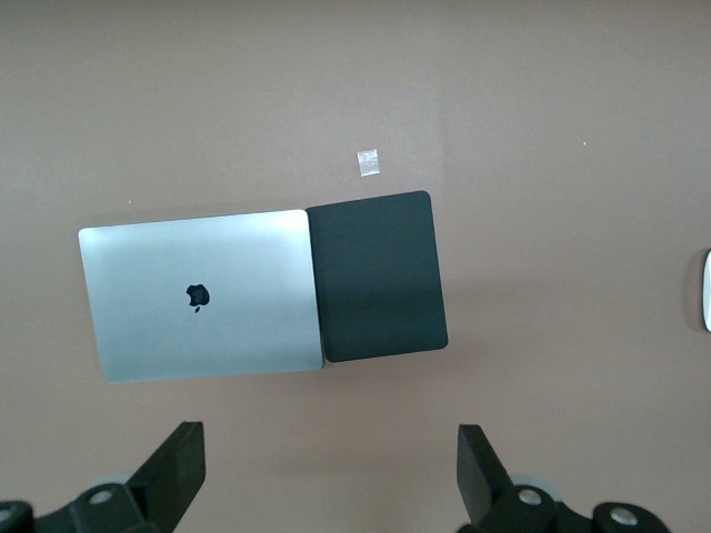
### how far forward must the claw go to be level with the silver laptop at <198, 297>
38.8 cm.

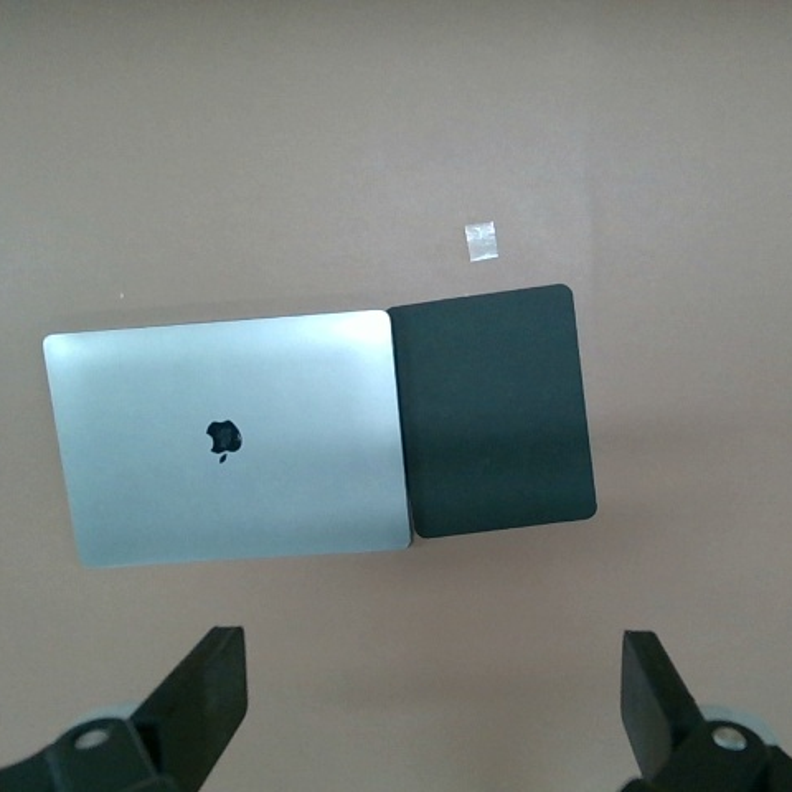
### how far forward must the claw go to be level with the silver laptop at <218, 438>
38.4 cm.

